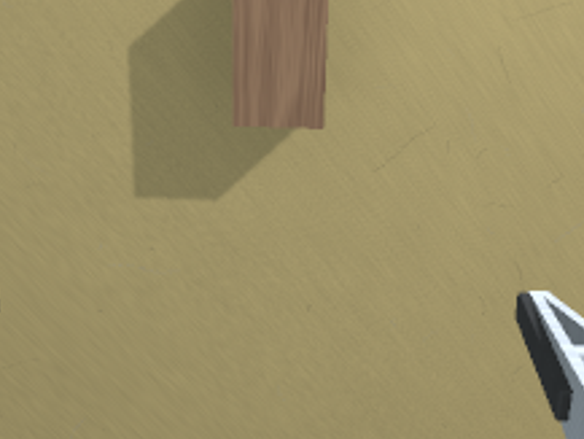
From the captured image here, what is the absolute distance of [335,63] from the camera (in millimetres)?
333

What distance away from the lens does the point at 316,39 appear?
0.977 feet

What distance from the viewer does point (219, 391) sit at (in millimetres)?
414

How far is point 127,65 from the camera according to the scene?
0.337 m

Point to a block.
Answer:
(281, 36)

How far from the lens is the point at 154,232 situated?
374 mm

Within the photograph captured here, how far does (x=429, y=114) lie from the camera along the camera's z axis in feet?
1.122

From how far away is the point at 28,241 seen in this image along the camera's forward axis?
1.240 feet
